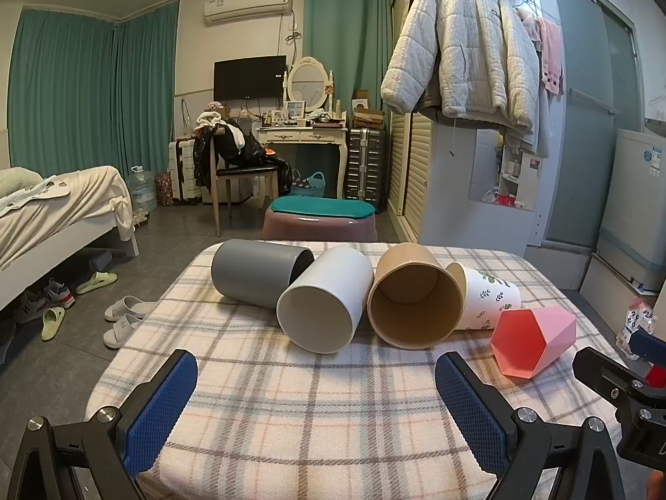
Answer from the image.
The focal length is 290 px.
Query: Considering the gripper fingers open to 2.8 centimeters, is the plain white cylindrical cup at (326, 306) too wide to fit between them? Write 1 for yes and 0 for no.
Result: 1
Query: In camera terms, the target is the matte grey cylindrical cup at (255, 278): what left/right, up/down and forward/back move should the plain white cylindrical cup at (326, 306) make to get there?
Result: 6.9 centimeters to the left, 2.1 centimeters up, 5.5 centimeters forward
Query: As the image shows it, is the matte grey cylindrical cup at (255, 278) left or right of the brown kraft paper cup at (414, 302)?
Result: left
